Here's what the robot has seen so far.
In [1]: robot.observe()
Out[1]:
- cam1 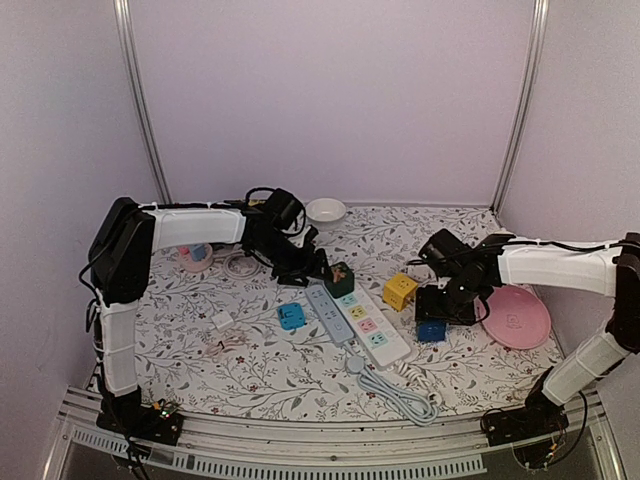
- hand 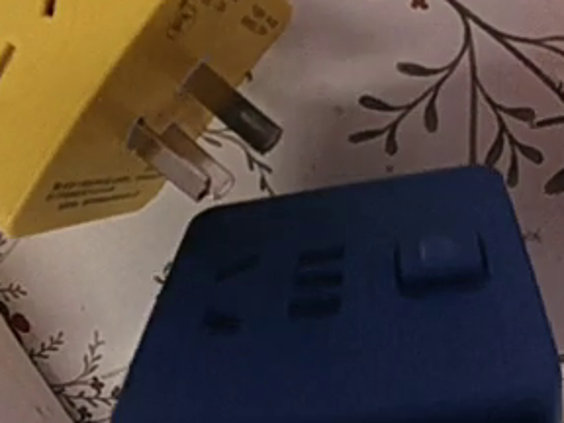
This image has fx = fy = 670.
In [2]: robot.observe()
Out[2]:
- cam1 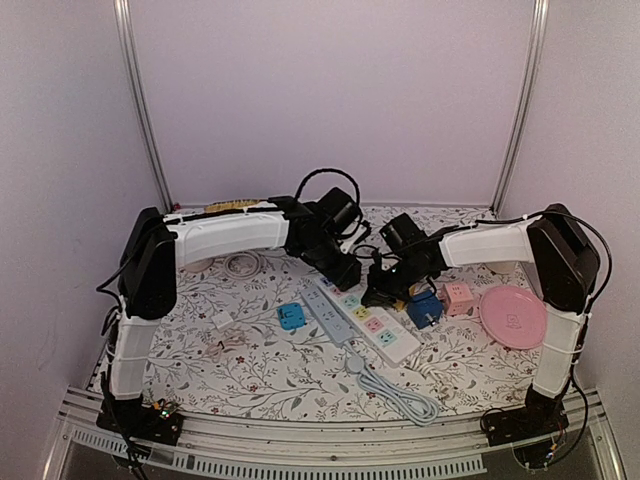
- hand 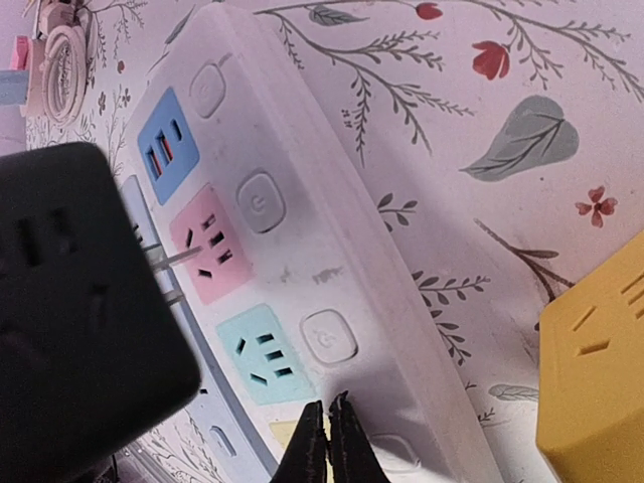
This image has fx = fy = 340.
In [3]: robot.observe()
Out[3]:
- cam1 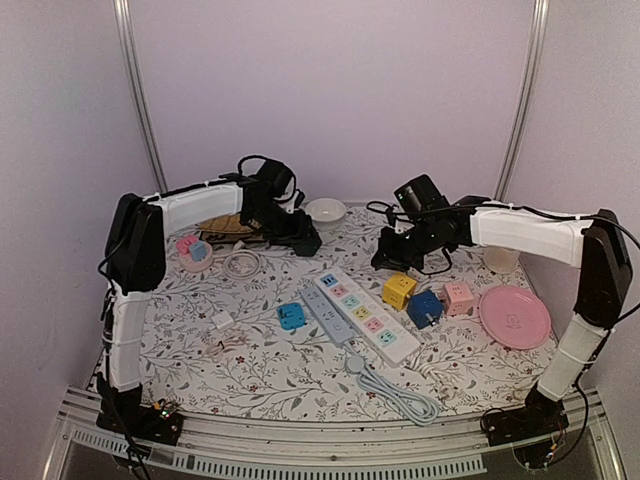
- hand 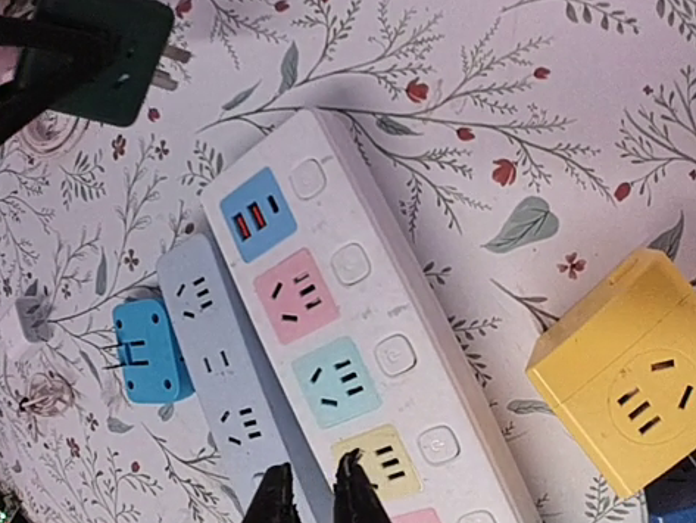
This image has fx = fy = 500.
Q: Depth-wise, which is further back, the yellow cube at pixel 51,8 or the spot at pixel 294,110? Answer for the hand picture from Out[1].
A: the spot at pixel 294,110
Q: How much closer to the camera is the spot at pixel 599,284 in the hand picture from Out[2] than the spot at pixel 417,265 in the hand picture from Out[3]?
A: 150 mm
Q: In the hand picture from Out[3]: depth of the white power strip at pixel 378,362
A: ~205 mm
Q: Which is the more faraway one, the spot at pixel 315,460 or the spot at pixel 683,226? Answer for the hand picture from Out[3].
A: the spot at pixel 315,460
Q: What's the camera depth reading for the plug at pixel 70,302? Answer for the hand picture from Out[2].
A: ~42 mm
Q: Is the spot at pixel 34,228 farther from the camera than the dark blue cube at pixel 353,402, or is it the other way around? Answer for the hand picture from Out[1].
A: the spot at pixel 34,228
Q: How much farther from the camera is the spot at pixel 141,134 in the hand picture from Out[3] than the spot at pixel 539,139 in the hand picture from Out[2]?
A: 225 mm
